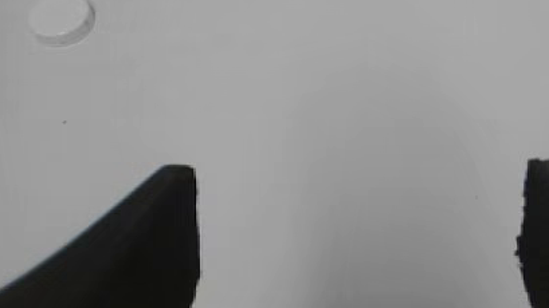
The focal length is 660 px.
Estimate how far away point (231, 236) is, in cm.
36.8
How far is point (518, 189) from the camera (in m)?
0.391
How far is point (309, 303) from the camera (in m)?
0.349
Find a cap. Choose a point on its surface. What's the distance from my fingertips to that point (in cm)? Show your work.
Where the fingertips would meet: at (364, 211), depth ≈ 12.1 cm
Cap: at (61, 18), depth ≈ 44.9 cm
Forward = object depth - fingertip depth = 44.9 - 12.1 = 32.8 cm
Right of the fingertips ≈ -20.8 cm
Down from the fingertips ≈ -6.3 cm
Total distance = √(forward² + right² + down²) = √(32.8² + (-20.8)² + (-6.3)²) = 39.3 cm
